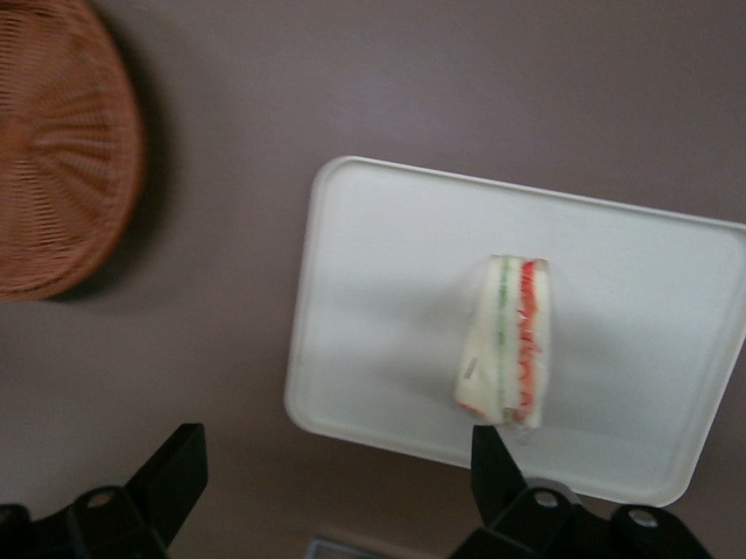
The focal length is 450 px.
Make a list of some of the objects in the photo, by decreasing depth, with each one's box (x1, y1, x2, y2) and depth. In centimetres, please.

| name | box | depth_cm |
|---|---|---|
| brown wicker basket | [0, 0, 142, 300] | 41.2 |
| white plastic tray | [286, 157, 746, 505] | 38.2 |
| wrapped sandwich | [455, 256, 549, 429] | 35.6 |

